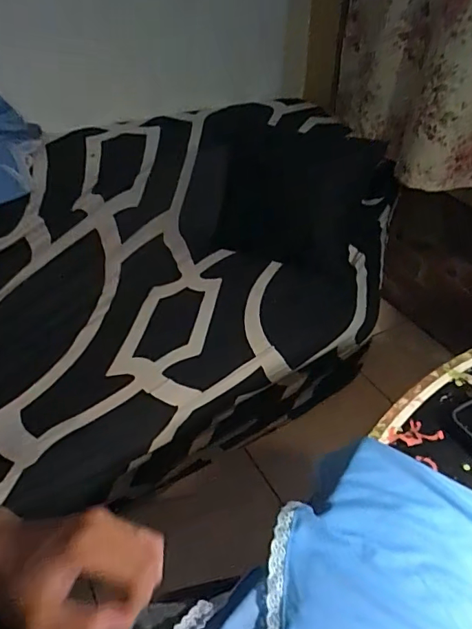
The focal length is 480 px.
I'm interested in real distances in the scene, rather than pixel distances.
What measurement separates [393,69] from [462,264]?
0.56 metres

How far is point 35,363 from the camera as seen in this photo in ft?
3.24

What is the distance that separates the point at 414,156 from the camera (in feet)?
3.38

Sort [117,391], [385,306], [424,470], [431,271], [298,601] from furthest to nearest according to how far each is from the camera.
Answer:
[385,306] > [431,271] > [117,391] > [424,470] > [298,601]

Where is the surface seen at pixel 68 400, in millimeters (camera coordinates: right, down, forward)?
(-322, 165, 932)

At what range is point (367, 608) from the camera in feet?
1.22

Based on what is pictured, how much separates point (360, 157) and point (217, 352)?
59.8 cm

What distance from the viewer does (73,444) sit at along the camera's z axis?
873mm

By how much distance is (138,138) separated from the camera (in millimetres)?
1249

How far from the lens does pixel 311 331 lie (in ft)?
3.68

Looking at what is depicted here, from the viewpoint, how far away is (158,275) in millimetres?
1207

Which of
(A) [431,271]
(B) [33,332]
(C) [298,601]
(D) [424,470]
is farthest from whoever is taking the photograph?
(A) [431,271]

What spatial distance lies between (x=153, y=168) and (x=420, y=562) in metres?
1.06

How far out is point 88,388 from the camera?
954 millimetres

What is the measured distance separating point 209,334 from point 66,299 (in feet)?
1.09

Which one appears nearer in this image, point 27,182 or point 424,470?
point 424,470

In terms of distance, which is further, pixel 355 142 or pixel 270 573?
pixel 355 142

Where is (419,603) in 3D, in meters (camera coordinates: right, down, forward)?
(0.146, 0.229, 0.376)

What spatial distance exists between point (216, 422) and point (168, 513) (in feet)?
0.80

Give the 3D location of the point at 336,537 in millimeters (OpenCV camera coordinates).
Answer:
(87, 193, 412)

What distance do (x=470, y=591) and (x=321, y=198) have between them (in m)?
1.03

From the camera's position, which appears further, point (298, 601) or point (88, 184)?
point (88, 184)

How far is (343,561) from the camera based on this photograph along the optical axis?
1.305ft
